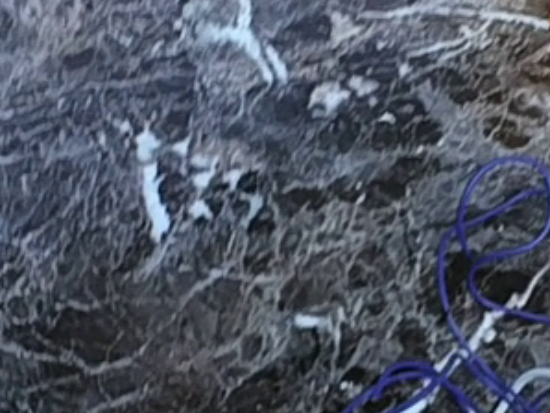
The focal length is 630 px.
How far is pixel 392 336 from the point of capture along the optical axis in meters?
0.189

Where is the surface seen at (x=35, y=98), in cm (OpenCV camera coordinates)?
(-8.4, -3.7, 20.9)

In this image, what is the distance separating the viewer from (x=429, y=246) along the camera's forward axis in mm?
204

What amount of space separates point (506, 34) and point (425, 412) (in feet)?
0.541

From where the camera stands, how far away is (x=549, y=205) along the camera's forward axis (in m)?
0.217

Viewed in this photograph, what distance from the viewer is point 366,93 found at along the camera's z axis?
0.749 feet

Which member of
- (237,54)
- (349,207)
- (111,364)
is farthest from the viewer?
(237,54)

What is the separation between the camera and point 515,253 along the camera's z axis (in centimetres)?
20.7

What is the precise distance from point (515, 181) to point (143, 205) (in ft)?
0.432

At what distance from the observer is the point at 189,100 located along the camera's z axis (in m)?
0.217

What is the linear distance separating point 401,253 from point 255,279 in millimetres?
48

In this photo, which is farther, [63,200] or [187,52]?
[187,52]

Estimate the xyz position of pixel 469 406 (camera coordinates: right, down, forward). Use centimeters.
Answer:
(5.8, 6.2, 18.0)

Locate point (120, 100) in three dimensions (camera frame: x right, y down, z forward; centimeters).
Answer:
(-5.4, -3.6, 21.3)

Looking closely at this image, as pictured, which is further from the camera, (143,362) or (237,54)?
(237,54)

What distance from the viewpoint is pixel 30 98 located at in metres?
0.209

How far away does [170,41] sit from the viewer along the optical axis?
0.227 m

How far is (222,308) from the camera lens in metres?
0.186

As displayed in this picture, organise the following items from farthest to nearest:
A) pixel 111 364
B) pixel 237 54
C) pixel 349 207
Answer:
pixel 237 54 > pixel 349 207 > pixel 111 364

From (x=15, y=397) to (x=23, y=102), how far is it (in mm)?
99

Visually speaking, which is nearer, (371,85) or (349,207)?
(349,207)

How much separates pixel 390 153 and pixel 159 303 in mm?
94
